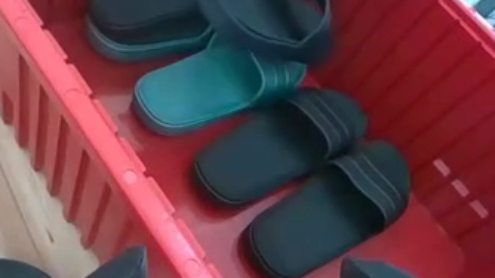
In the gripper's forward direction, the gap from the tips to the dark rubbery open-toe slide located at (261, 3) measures 0.402 meters.
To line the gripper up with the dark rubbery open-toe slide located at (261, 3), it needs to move 0.053 meters to the right.
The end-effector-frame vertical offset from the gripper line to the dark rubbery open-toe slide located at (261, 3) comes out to 0.055 meters up.
